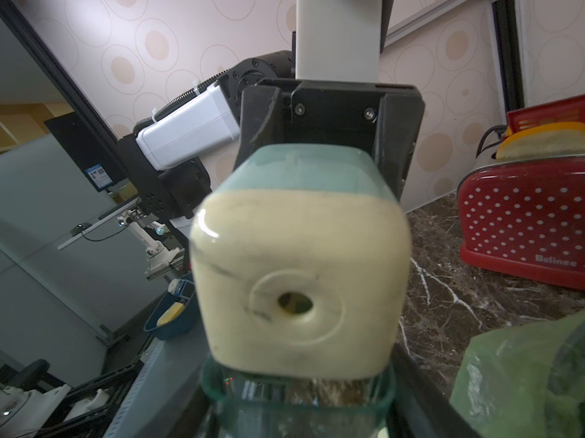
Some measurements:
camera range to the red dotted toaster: 33 centimetres
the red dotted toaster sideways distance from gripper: 34 centimetres to the right
